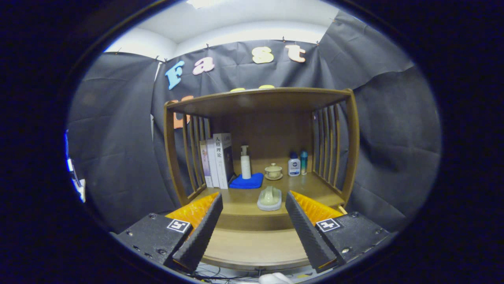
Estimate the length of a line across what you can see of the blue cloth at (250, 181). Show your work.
Physical size: about 14.5 cm
Opposite edges: (230, 183), (262, 180)
Size in pixels = sqrt((262 - 230)^2 + (183 - 180)^2) = 32 px
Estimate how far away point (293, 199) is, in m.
0.12
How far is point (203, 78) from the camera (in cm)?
91.0
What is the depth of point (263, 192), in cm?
40.8
